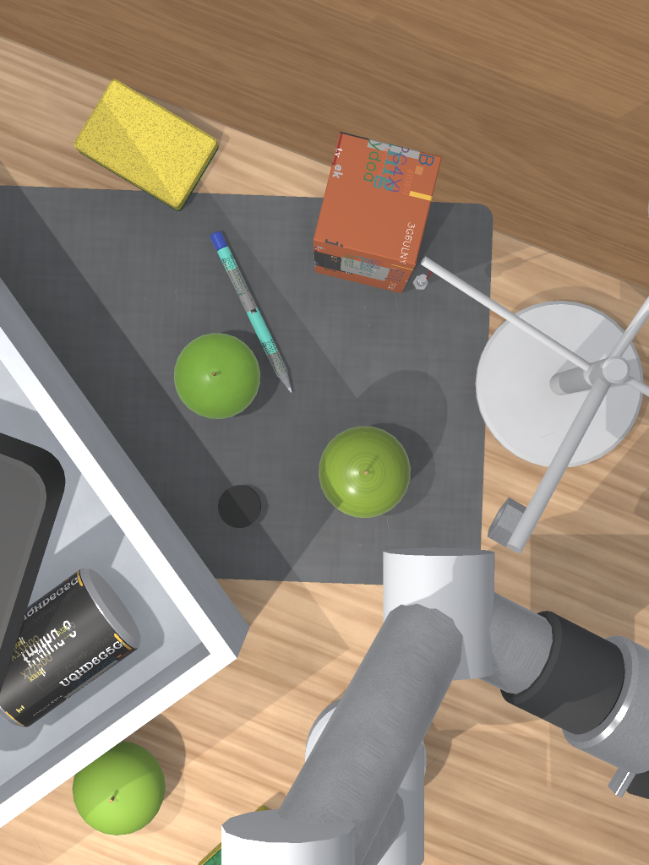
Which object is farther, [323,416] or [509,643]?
[323,416]

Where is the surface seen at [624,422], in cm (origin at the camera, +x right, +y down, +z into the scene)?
(23.2, -0.8, 114.3)

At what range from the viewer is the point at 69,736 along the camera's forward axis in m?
1.152

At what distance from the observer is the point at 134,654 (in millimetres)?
1152

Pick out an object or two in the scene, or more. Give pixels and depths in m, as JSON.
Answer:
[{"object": "pen", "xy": [250, 307], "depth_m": 1.148}, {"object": "sponge", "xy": [146, 144], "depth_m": 1.133}]

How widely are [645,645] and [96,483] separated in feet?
1.498

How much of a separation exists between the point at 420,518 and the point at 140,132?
14.50 inches

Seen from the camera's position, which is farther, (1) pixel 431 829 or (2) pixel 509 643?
(1) pixel 431 829

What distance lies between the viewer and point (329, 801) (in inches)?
31.40

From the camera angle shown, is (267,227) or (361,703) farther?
(267,227)

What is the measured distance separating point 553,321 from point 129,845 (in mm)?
525

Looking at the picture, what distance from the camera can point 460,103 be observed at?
1960 mm

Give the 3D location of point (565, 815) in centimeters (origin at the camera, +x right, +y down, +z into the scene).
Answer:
(18.8, 29.9, 115.5)

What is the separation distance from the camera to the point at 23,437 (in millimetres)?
1154

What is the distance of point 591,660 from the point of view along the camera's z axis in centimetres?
94.5

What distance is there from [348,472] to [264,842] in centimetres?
39.0

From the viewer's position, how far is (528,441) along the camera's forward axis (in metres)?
1.143

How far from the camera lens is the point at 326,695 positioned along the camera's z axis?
1.155 meters
